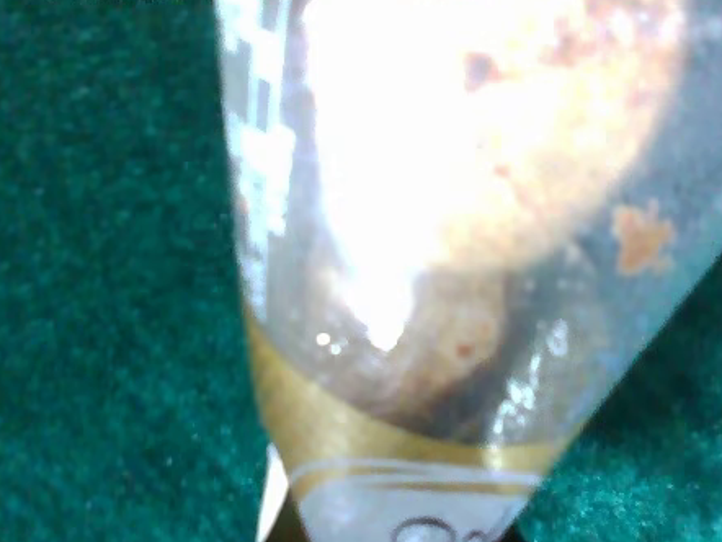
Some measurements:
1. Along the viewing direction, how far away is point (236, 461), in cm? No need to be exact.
20 cm
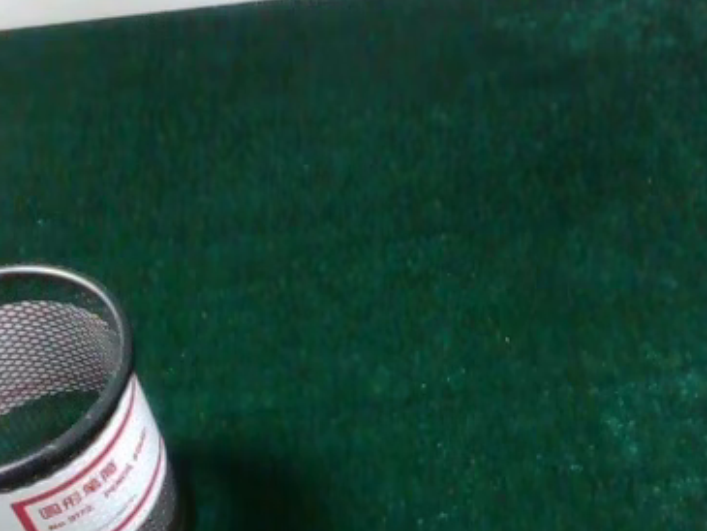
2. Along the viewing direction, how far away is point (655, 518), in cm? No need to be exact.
42 cm
